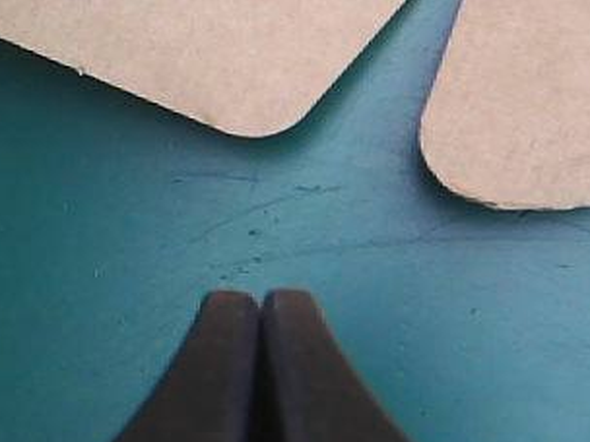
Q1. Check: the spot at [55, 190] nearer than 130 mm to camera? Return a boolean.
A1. False

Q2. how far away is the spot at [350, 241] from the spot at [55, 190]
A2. 88 mm

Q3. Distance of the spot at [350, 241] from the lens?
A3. 273 mm

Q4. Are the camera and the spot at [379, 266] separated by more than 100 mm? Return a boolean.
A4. True

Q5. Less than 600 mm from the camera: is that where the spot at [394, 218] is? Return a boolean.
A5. True

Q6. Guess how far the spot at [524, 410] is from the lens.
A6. 266 mm

